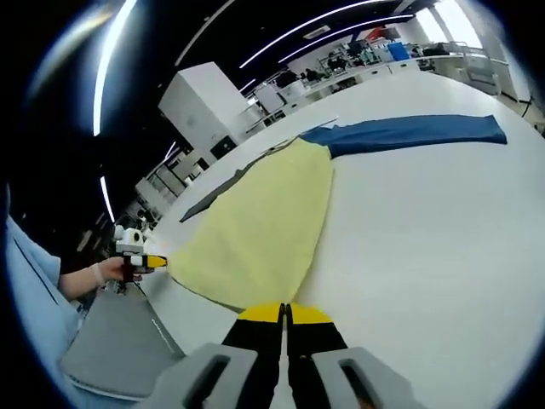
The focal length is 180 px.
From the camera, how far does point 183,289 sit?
0.269 metres

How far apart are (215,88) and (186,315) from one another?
3338 mm

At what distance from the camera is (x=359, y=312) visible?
104mm

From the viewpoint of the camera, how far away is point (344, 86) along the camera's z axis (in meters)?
3.459

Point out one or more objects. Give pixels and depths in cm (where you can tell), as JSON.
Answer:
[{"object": "flat grey panel", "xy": [116, 345]}, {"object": "blue strip", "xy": [409, 133], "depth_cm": 19.7}]

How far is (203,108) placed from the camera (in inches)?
91.89

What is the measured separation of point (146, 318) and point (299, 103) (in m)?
2.523

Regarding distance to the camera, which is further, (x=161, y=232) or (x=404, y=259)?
(x=161, y=232)

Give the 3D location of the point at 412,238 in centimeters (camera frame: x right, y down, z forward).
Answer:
(10.4, 1.7, 11.5)

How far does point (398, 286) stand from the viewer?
0.326ft

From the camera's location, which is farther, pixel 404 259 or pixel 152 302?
pixel 152 302

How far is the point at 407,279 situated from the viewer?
98mm

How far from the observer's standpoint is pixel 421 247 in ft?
0.344

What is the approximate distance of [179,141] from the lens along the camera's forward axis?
312.9 centimetres

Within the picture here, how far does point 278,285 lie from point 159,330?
10.66 inches

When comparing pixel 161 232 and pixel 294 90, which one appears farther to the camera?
pixel 294 90

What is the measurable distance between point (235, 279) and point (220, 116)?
9.709 feet

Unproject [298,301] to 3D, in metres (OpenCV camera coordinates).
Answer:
(0.014, 0.071, 0.140)
